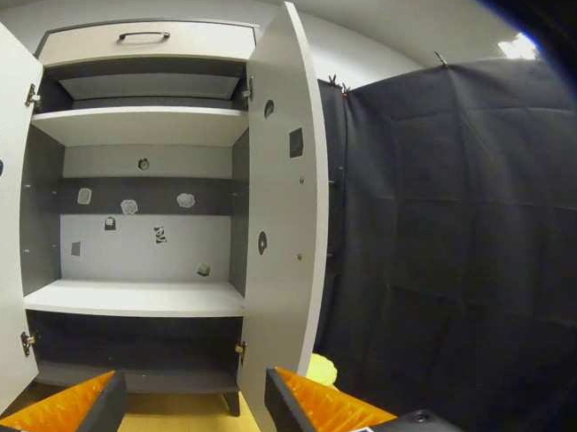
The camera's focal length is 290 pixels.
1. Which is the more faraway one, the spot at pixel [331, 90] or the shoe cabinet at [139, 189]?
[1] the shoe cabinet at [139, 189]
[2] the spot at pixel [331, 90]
2
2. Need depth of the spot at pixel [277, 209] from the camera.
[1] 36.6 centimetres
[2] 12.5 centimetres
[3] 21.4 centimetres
1
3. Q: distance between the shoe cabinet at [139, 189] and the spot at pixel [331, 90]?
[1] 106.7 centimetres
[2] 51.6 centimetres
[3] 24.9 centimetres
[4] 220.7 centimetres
1
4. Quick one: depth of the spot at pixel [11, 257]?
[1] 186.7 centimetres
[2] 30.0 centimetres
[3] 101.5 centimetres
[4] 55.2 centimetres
2
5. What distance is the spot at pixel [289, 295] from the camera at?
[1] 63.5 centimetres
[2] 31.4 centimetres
2
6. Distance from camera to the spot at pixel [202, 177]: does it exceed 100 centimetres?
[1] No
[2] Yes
1
